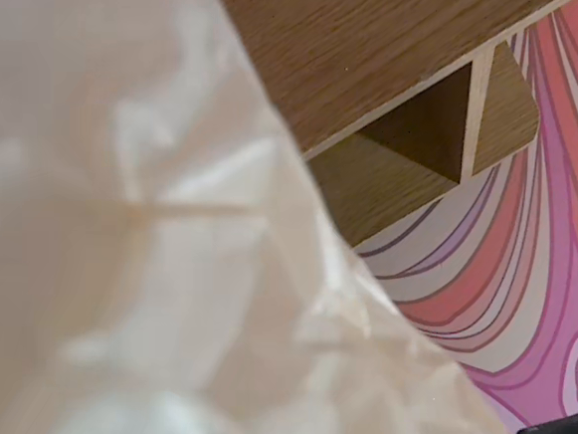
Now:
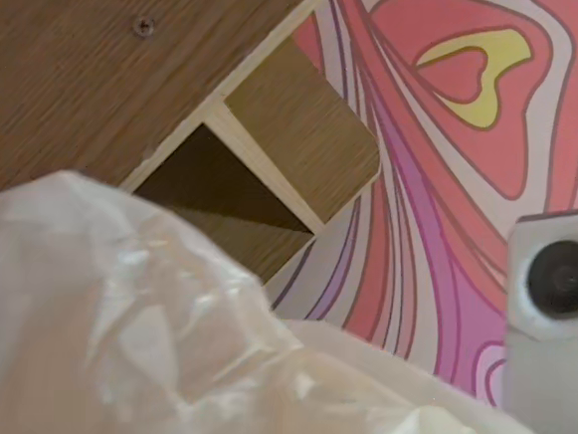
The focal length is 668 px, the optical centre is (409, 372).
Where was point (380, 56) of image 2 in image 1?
[552, 29]
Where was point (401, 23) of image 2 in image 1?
out of view
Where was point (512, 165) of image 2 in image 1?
out of view
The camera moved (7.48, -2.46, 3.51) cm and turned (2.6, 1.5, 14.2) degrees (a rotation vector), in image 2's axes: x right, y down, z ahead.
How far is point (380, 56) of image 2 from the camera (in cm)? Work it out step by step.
Same point in image 1: (552, 29)
Lens distortion: small, but non-square pixels can throw off triangulation
Depth by eye ~ 64.5 cm
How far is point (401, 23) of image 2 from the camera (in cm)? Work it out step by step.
Same point in image 1: out of view, so can't triangulate
Depth by eye ~ 64.4 cm
